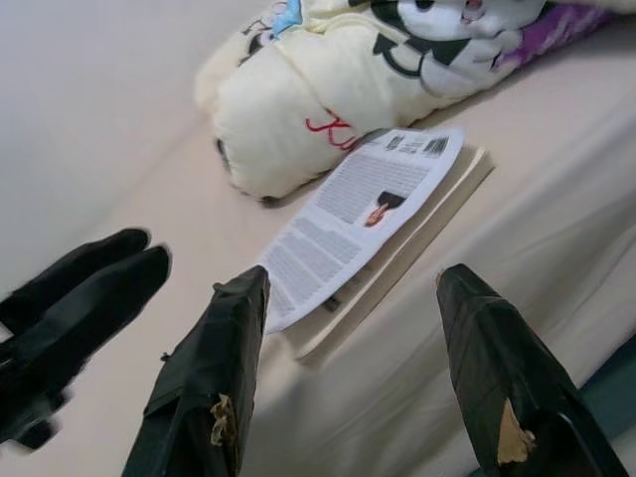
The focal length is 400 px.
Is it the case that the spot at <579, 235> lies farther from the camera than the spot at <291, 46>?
no
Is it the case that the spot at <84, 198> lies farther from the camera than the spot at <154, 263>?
yes
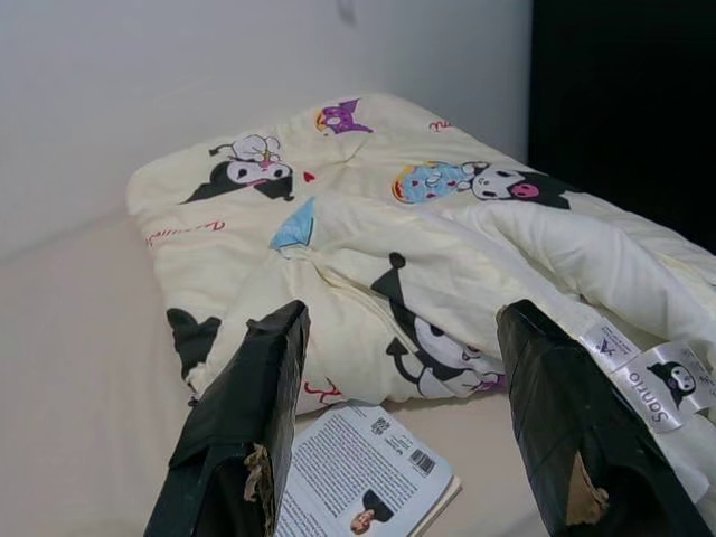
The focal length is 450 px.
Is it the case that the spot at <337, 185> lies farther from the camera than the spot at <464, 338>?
yes
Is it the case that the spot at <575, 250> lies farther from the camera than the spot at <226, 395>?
yes
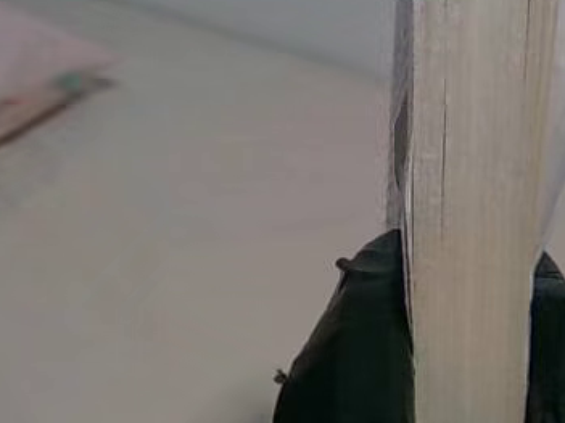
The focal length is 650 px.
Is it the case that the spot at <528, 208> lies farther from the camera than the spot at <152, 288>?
no
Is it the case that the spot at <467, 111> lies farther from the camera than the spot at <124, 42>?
no
